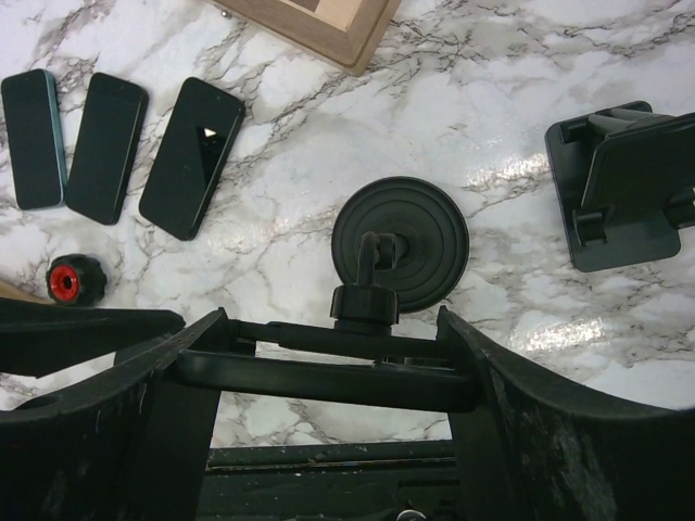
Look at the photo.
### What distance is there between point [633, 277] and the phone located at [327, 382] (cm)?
About 31.1 cm.

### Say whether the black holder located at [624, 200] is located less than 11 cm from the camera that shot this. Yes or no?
No.

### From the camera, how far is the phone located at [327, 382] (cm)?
About 9.2 cm.

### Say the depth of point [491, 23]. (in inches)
About 13.0 in.

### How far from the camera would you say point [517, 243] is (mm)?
About 336 mm.

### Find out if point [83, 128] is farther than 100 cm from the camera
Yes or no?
No.

